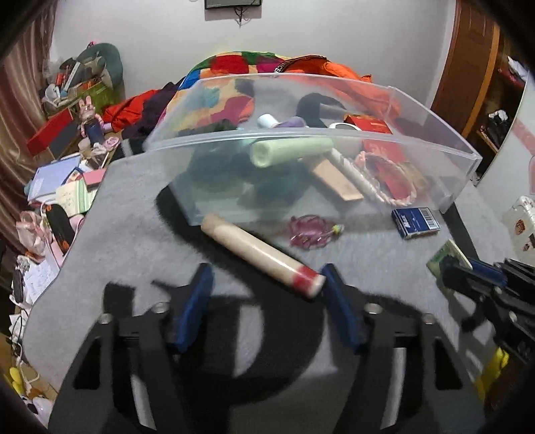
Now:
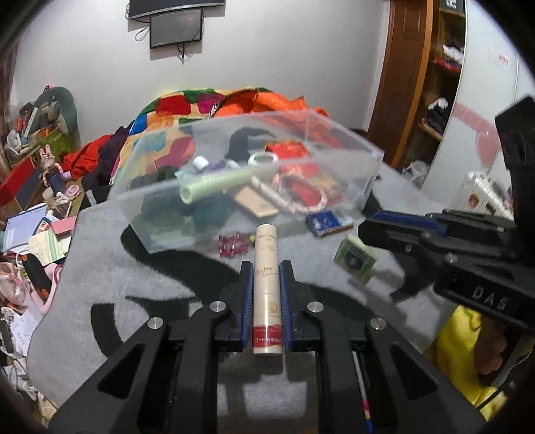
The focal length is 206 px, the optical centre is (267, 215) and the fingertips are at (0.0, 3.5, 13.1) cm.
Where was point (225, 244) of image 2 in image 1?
[299, 229]
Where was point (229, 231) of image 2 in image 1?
[304, 213]
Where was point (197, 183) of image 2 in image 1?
[276, 140]
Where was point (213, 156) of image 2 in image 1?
[280, 118]
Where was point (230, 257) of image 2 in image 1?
[304, 249]
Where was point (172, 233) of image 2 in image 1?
[225, 203]
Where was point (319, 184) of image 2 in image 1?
[407, 173]
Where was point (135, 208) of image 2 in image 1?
[180, 163]
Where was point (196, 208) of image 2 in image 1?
[263, 174]
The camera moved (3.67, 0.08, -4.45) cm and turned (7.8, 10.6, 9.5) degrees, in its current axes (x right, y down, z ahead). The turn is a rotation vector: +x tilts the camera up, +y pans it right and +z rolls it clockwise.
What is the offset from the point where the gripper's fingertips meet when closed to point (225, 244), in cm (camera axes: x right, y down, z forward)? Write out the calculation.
Match in image 1: (299, 229)
Lens distortion: small
Without the rotation = (299, 229) rotated by (-7.8, -10.6, -9.5) degrees = (265, 255)
Shift in x = 265 - 225 = 40 px
Pixels from centre = 265 - 267 = -2 px
Depth = (focal length * move right - pixels from centre * move ahead) / shift = (206 * 3.67 - (-2) * (-4.45)) / 40 = (756.02 - 8.9) / 40 = 747.12 / 40 = 18.7 cm
Right of the camera: about -4.0 cm
Down from the camera: about 2.7 cm
Offset = (right, down, depth) - fingertips = (-4.0, 2.7, 18.7) - (0.0, 3.5, 13.1) = (-4.0, -0.8, 5.6) cm
Would closing now pinch that exact spot? no
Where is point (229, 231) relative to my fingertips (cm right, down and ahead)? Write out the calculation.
Match in image 1: (304, 213)
Lens distortion: small
Without the rotation = (304, 213) rotated by (-7.8, -10.6, -9.5) degrees = (267, 238)
Shift in x = 267 - 229 = 38 px
Pixels from centre = 267 - 267 = 0 px
Depth = (focal length * move right - pixels from centre * move ahead) / shift = (206 * 3.67 - 0 * (-4.45)) / 38 = (756.02 - 0) / 38 = 756.02 / 38 = 19.9 cm
Right of the camera = (x - centre x) * depth / focal length = (229 - 267) * 19.9 / 206 = -3.7 cm
Down from the camera = (y - centre y) * depth / focal length = (231 - 215) * 19.9 / 206 = 1.5 cm
Offset = (right, down, depth) - fingertips = (-3.7, 1.5, 19.9) - (0.0, 3.5, 13.1) = (-3.7, -2.0, 6.8) cm
Would closing now pinch that exact spot? no
